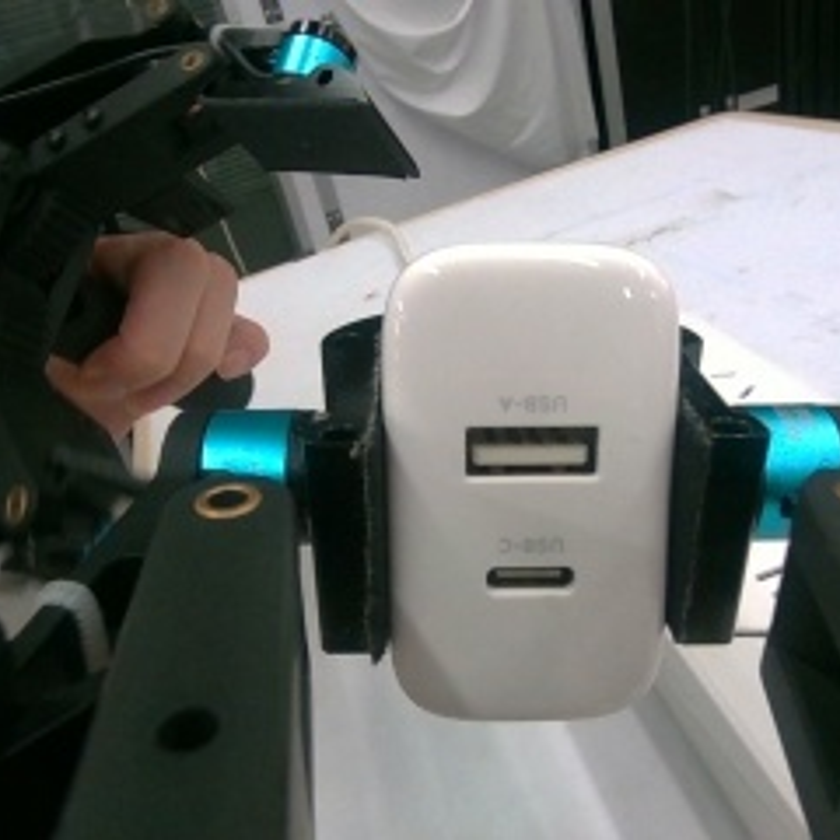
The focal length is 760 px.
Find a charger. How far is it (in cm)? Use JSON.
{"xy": [530, 327], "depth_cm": 8.8}
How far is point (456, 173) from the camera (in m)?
1.766
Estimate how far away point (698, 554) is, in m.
0.089
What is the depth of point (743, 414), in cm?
8.7
